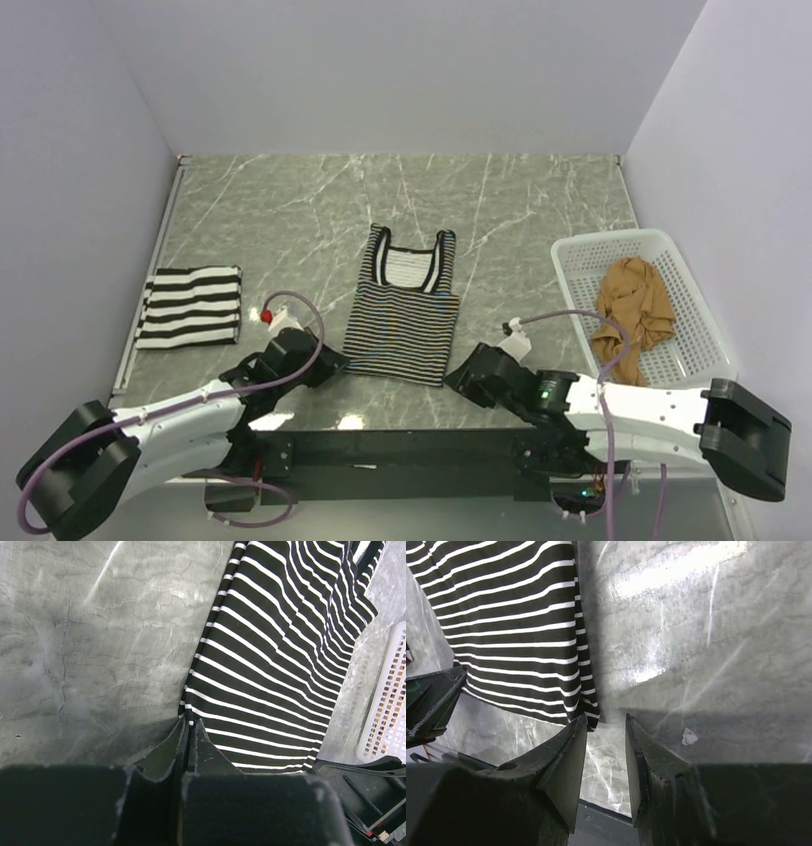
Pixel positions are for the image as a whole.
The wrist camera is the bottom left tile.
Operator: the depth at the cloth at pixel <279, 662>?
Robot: It's roughly 19.0cm from the lens.
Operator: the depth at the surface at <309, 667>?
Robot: It's roughly 22.3cm from the lens.
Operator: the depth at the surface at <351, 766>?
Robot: It's roughly 28.0cm from the lens.
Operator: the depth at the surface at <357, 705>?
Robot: It's roughly 42.7cm from the lens.
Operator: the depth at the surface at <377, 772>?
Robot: It's roughly 26.6cm from the lens.
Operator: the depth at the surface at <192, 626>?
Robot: It's roughly 13.8cm from the lens.
